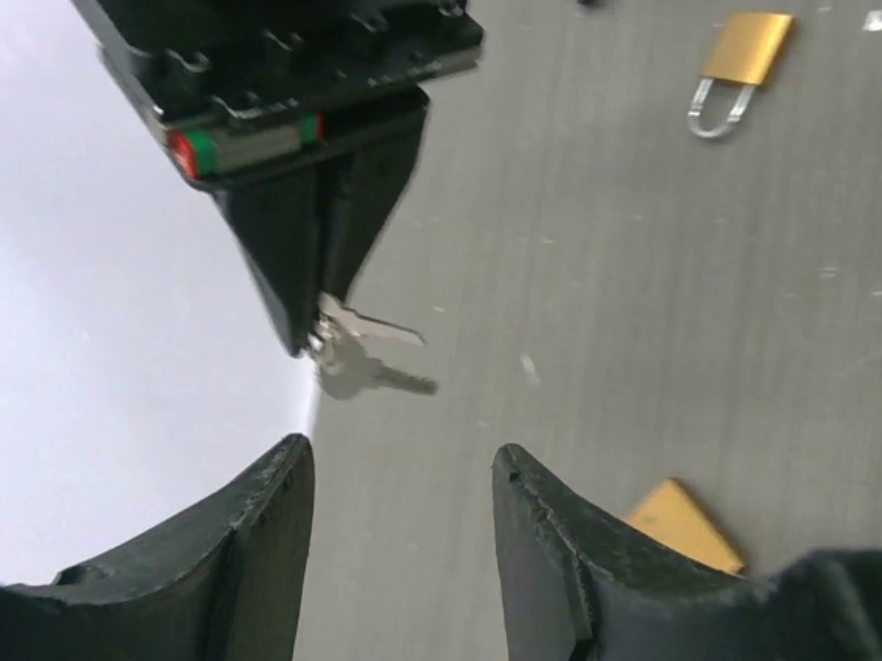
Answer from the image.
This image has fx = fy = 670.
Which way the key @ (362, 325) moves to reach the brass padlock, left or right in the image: right.
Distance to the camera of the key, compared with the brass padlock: closer.
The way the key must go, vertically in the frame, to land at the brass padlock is up.
